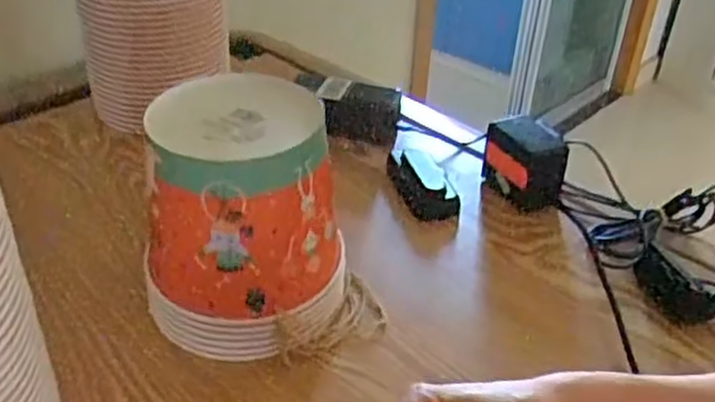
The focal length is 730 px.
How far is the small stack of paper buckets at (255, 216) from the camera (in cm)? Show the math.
Edges: (243, 73), (243, 361)
Real size ≈ 22.8 cm
Size in pixels = 361 - 73 = 288 px
Depth = focal length × real size / size in pixels = 730 × 22.8 / 288 = 57.8 cm
